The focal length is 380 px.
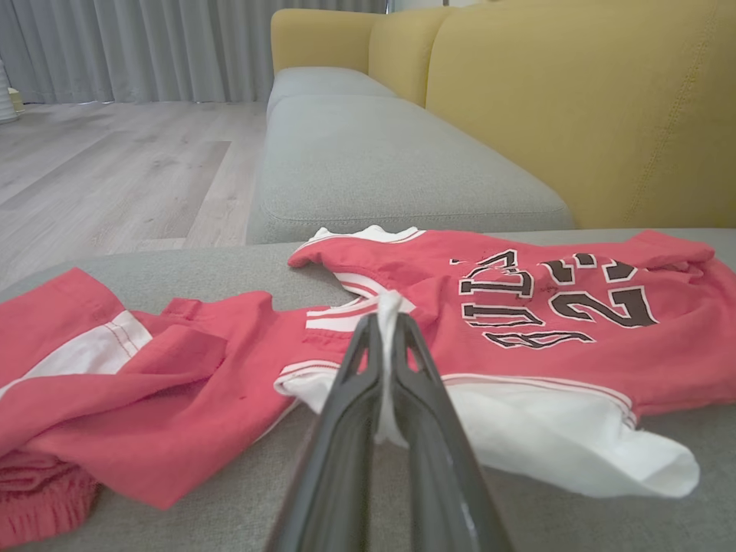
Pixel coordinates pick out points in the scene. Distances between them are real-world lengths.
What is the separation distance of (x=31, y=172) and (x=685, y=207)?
2.301m

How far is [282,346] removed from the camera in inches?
9.50

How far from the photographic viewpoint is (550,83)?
76.1cm

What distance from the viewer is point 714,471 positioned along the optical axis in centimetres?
18.5

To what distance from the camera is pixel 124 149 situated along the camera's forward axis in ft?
6.620

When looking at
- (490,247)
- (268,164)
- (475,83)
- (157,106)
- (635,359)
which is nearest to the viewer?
(635,359)

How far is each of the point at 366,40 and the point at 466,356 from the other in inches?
107.19

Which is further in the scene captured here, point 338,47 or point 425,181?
point 338,47

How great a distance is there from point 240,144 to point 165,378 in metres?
2.225

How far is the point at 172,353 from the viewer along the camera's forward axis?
0.658 feet

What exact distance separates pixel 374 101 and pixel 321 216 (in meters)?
0.849

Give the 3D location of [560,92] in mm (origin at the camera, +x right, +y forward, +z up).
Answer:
(383, 733, 365)

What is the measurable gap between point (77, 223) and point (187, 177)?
514 mm

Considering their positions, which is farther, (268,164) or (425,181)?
(268,164)

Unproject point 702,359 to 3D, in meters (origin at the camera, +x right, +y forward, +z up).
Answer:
(0.212, 0.220, -0.053)

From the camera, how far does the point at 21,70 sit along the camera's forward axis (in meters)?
2.944

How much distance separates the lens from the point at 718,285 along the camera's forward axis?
30.4 centimetres

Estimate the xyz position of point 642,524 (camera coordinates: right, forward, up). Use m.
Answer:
(0.133, 0.165, -0.121)

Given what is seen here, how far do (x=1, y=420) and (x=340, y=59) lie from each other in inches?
109.62

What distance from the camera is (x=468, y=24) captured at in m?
1.136

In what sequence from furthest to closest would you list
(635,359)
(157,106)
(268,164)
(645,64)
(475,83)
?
(157,106)
(475,83)
(268,164)
(645,64)
(635,359)

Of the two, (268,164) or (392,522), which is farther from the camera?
(268,164)

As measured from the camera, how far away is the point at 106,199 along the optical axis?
143.3 cm
